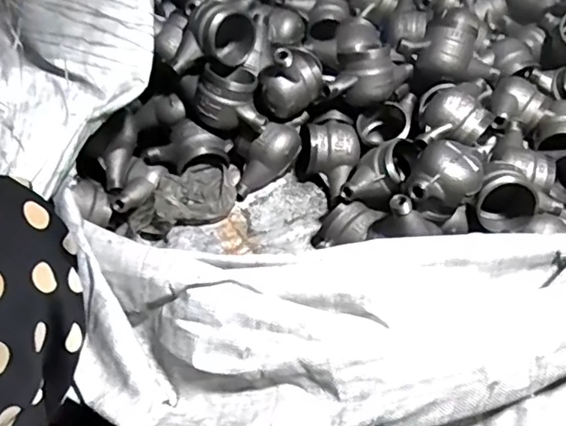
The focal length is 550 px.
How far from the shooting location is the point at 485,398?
19.93 inches

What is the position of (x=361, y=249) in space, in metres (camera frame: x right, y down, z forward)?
(0.083, 0.038, 0.577)

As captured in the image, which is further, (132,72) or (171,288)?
(132,72)

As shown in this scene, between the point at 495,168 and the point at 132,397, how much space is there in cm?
54.1

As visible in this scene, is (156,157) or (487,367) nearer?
(487,367)

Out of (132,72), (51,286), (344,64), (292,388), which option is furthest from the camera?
(344,64)

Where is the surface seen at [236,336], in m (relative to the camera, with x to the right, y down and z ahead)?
(-0.045, 0.120, 0.532)

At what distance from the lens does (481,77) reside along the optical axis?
0.839 metres

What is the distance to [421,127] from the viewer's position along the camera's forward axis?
774 millimetres

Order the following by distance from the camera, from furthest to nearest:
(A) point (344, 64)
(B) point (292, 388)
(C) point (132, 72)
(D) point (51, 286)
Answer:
(A) point (344, 64) → (C) point (132, 72) → (B) point (292, 388) → (D) point (51, 286)

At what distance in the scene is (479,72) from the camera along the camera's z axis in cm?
83.7

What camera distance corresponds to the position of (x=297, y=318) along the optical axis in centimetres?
54.0

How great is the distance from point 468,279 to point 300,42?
1.916 ft

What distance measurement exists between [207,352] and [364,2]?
741mm

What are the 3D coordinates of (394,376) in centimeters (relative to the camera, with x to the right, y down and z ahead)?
(9.9, 14.5, 48.3)

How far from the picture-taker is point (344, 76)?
0.797m

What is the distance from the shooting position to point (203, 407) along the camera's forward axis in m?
0.553

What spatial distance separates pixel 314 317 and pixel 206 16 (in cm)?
45.9

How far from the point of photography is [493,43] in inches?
36.94

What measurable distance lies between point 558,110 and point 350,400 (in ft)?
1.999

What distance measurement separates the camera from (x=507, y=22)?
38.80 inches

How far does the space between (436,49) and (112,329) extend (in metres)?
0.599

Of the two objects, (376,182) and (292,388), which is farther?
(376,182)
